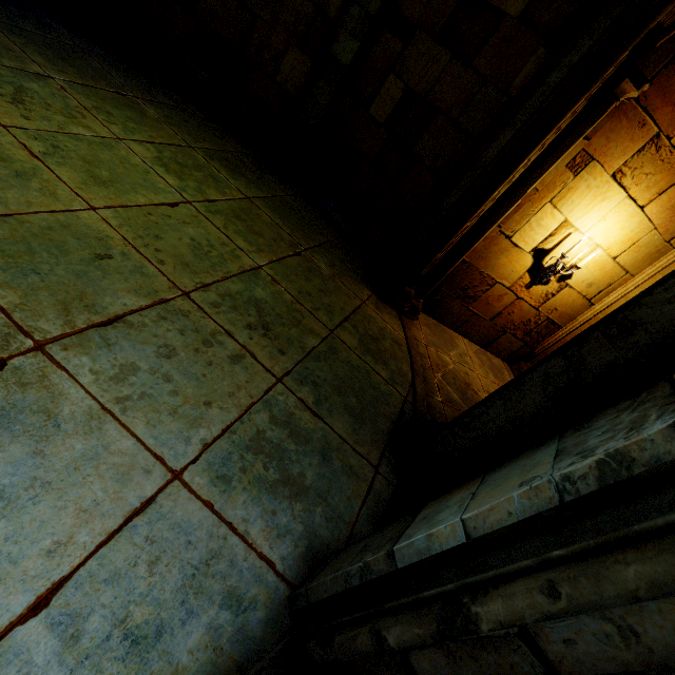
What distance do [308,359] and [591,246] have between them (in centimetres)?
476

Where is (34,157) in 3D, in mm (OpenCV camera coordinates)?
(-2676, -1587, 2979)

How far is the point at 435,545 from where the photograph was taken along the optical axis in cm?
123

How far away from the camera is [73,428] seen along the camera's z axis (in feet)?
6.00

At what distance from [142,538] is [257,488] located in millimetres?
674

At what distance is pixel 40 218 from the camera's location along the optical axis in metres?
2.60

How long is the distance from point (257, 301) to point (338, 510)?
2.08 metres

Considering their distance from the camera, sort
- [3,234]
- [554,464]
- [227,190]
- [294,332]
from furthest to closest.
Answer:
[227,190]
[294,332]
[3,234]
[554,464]

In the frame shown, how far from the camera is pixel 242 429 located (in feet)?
7.86

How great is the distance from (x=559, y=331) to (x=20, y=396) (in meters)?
7.23

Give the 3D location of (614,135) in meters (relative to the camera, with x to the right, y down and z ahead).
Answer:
(3.41, -2.49, 4.16)

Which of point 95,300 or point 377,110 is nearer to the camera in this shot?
point 95,300

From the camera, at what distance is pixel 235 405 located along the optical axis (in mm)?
2496

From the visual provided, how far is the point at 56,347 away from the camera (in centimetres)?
205

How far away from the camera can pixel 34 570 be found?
4.66 feet

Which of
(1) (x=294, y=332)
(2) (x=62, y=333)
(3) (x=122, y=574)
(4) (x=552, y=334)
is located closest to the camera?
(3) (x=122, y=574)

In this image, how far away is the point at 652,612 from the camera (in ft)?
2.56

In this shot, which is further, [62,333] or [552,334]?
[552,334]

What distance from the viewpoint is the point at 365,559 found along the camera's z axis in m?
1.49

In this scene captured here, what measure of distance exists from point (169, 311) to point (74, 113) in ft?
9.80

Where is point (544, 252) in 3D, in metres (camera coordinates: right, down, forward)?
(3.18, -1.30, 5.17)

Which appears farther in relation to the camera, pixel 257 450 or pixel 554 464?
pixel 257 450

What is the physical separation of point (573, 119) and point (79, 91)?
19.3ft
